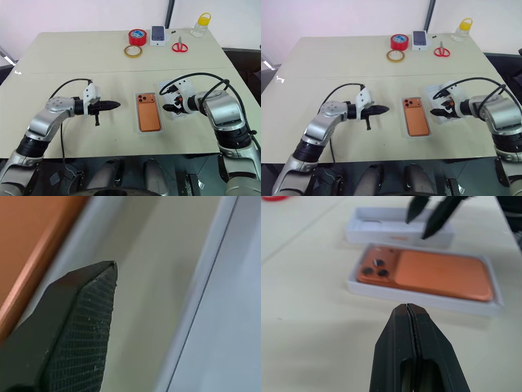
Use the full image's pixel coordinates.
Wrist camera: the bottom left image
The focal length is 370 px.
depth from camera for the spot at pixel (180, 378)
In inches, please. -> 5.3 inches
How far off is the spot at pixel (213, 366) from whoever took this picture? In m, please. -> 0.131 metres
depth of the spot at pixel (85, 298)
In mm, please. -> 80 millimetres
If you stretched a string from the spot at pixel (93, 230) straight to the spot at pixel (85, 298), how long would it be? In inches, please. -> 2.1 inches
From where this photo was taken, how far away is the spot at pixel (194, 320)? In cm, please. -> 13.4 centimetres
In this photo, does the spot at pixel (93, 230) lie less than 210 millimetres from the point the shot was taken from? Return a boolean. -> true
